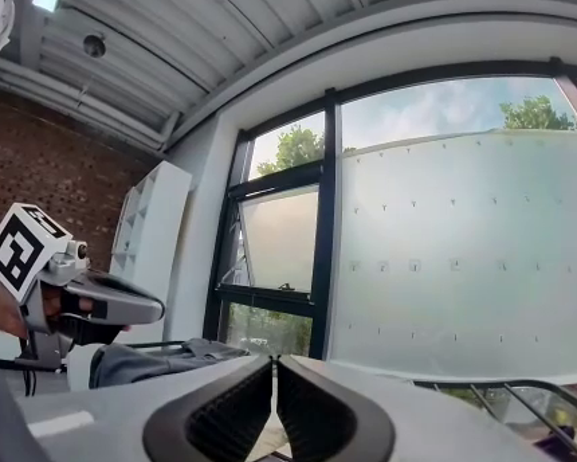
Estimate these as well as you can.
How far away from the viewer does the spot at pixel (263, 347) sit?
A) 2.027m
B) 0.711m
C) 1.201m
C
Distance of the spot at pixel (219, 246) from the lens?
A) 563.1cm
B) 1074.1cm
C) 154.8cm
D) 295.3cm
C
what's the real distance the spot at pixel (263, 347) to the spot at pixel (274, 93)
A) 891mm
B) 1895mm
B
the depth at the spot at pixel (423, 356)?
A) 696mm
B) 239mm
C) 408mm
A
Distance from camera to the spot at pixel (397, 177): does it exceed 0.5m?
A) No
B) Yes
B
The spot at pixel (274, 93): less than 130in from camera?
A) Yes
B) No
A
